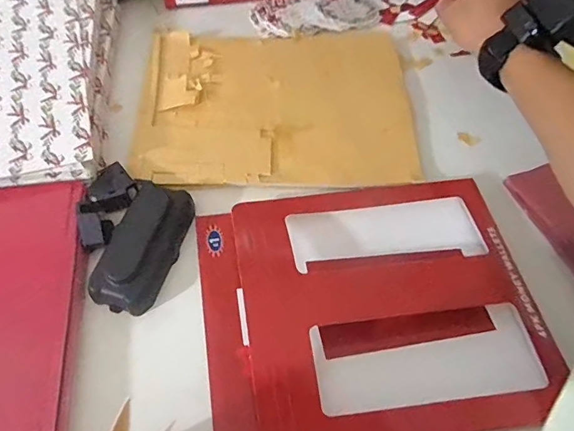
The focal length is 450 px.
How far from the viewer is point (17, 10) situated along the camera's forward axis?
0.461 metres

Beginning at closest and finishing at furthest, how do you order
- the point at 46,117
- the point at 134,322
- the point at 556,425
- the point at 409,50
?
the point at 556,425 → the point at 134,322 → the point at 46,117 → the point at 409,50

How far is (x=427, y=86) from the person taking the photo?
475 millimetres

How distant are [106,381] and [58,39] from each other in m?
0.336

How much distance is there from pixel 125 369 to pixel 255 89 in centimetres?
28.6

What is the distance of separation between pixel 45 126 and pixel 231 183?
0.550ft

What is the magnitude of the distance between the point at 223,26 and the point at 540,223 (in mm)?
380

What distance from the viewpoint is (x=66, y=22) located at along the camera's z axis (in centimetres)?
45.3

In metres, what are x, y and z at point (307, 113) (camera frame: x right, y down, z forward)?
(0.017, -0.095, 0.431)

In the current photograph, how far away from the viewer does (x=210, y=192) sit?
381mm

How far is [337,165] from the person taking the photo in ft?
1.331

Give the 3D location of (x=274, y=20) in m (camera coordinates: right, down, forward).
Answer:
(-0.016, -0.215, 0.519)

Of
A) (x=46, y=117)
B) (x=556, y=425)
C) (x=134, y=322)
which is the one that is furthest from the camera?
(x=46, y=117)

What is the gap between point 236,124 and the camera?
424mm

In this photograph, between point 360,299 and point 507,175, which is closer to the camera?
point 360,299

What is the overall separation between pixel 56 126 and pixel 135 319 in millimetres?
184

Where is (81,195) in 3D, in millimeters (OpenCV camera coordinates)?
(-171, -16, 361)

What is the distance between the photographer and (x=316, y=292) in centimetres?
32.9

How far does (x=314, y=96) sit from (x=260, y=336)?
0.244 m

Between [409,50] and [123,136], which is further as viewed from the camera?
[409,50]

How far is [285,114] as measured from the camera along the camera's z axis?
0.431 m

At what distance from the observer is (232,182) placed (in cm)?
38.8

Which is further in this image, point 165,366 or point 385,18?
point 385,18
